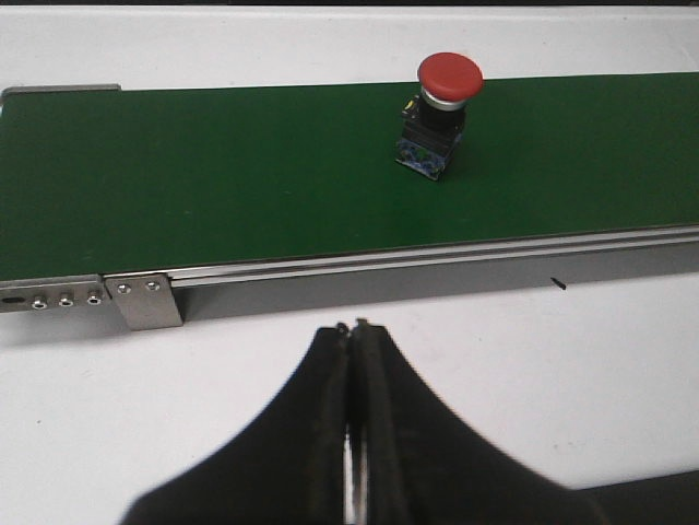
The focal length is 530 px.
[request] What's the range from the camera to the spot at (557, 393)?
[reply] 36.0 centimeters
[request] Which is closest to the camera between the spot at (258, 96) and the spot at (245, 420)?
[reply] The spot at (245, 420)
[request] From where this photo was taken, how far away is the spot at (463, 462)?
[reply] 6.8 centimeters
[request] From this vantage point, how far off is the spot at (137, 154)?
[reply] 35.0 centimeters
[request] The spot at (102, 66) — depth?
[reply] 48.8 centimeters
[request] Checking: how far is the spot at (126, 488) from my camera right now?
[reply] 30.5 centimeters
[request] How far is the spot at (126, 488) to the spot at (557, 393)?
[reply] 27.3 centimeters
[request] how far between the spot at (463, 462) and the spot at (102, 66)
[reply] 51.6 centimeters
